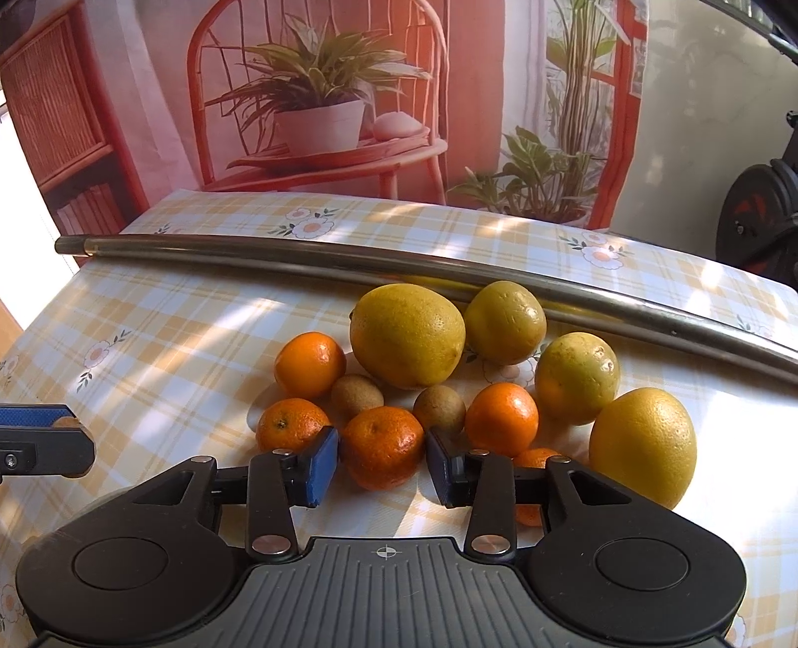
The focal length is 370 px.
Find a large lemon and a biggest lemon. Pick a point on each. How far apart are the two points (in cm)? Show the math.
Large lemon: pixel (505, 320), depth ≈ 19.1 cm
Biggest lemon: pixel (405, 331), depth ≈ 18.1 cm
Difference in the image plane ≈ 5.4 cm
Depth difference = 19.1 - 18.1 = 1.0 cm
Distance = √(difference in the image plane² + depth difference²) = √(5.4² + 1.0²) = 5.5 cm
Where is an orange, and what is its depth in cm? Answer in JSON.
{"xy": [502, 414], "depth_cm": 15.8}
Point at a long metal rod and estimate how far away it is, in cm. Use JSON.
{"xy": [569, 302], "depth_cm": 21.5}
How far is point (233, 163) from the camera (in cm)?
52.8
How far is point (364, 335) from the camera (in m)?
0.193
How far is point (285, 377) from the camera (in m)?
0.194
